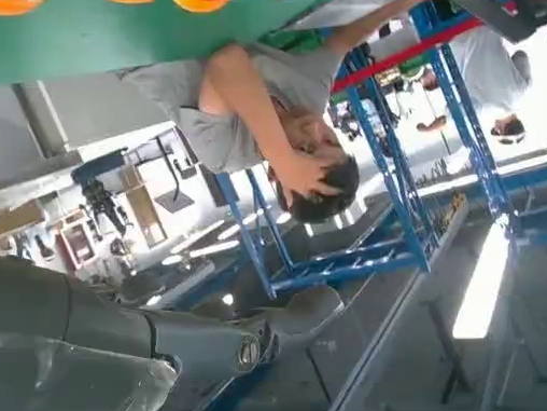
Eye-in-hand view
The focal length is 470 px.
**Question:** distance from pixel [229, 151] to pixel [307, 174] in cm? No need to be exact. Leave out the unit.
**Answer:** 19

**Question:** Q: distance between pixel [42, 138] and pixel [299, 86] in cm? No need to be exact. Leave out the unit.
**Answer:** 81

**Question:** If I'm looking through this camera, how far away is pixel [307, 174] in cm? No need to be exact. Leave out the unit.
**Answer:** 96

**Question:** Guess how far pixel [43, 139] is from the lens. Use cm. No need to be exact. Leave out the unit.
**Answer:** 135

**Question:** Compute the depth of pixel [42, 138] in camera coordinates. Use cm. No need to be exact. Leave out the unit.
**Answer:** 135

